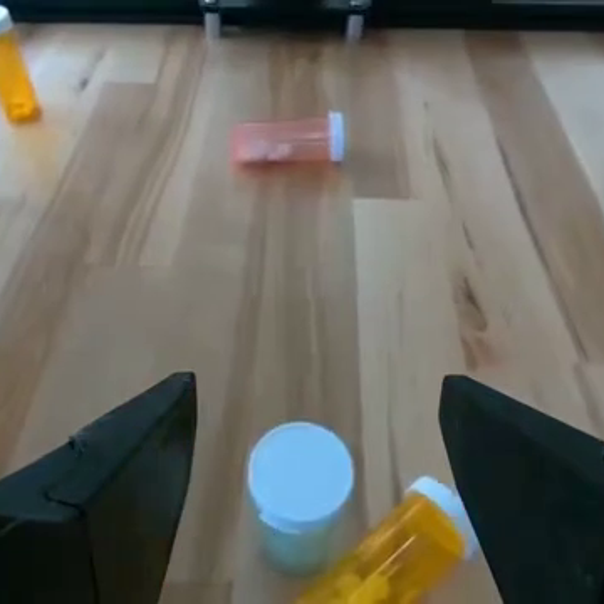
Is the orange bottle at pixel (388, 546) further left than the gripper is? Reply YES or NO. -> NO.
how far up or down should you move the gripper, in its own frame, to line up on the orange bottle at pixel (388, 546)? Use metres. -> The gripper's vertical error to the orange bottle at pixel (388, 546), expressed in its own frame, is 0.074 metres down.
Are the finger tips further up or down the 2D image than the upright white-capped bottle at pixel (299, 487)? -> The finger tips are further up in the 2D image.
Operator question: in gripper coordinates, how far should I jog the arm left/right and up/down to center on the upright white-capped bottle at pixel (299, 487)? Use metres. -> It's 0.005 metres to the left and 0.033 metres down in the gripper's frame.
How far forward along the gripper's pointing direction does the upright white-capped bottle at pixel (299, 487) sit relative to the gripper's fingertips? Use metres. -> 0.015 metres.
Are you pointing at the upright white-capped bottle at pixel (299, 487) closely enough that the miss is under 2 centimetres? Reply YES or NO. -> NO.
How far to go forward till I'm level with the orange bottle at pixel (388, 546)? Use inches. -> 1.5 inches or so.
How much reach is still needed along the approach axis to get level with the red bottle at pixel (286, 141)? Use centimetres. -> 22.6 centimetres ahead.
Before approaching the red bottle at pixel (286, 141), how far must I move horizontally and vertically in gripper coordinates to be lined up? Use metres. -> The sideways and vertical offset from the gripper's axis to the red bottle at pixel (286, 141) is 0.008 metres to the left and 0.038 metres up.
